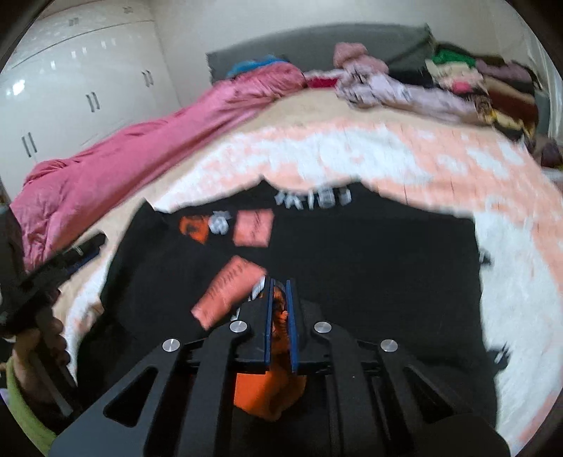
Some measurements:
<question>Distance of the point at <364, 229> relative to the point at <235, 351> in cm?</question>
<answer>18.1</answer>
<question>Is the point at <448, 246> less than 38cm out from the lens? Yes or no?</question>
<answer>yes</answer>
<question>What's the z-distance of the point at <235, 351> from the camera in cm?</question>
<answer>6.6</answer>
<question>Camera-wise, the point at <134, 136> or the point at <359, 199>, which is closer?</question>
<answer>point at <359, 199></answer>
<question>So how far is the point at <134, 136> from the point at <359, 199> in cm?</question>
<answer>102.3</answer>
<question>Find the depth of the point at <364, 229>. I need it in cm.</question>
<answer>20.9</answer>
